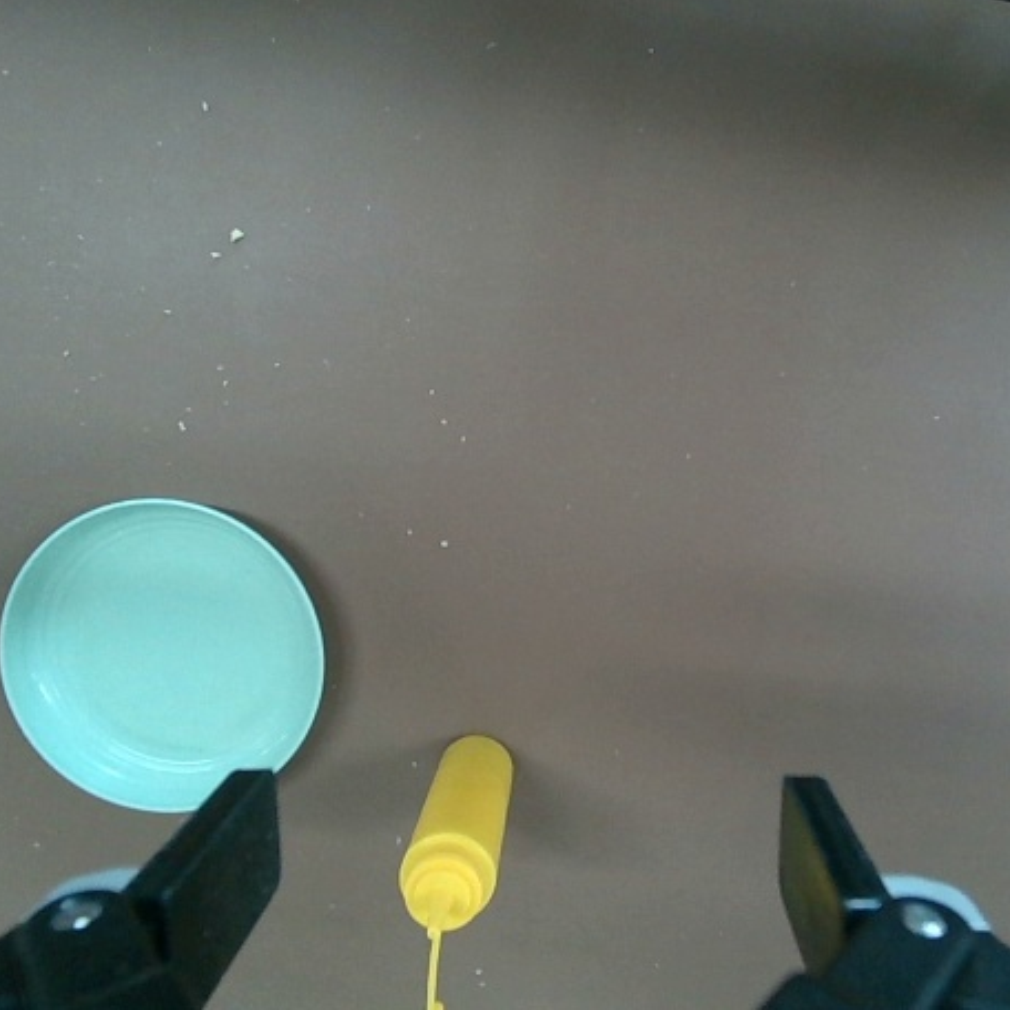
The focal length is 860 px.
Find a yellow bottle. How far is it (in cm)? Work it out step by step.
Position in the image: (461, 829)
Edges: (404, 852), (497, 887)
Apparent span = √((497 − 404)² + (887 − 852)²) = 99 px
Actual span ≈ 5.1 cm
Distance from the camera = focal length × actual span ÷ apparent span = 860 × 5.1 ÷ 99 = 44.3 cm
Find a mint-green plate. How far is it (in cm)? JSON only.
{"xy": [160, 654], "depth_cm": 54.4}
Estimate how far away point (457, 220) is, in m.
0.526
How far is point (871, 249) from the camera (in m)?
0.535
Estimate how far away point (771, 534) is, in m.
0.551
